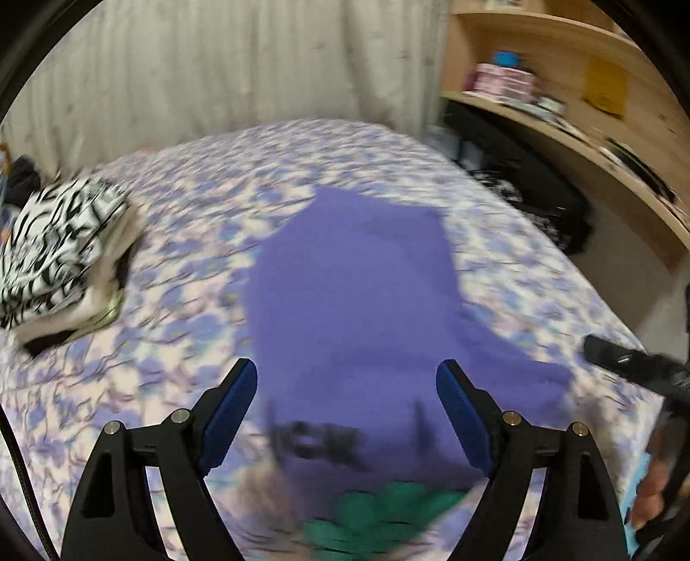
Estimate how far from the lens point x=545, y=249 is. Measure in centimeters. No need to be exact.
The depth is 44 centimeters.

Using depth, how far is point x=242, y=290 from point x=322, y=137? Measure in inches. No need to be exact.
approx 28 inches

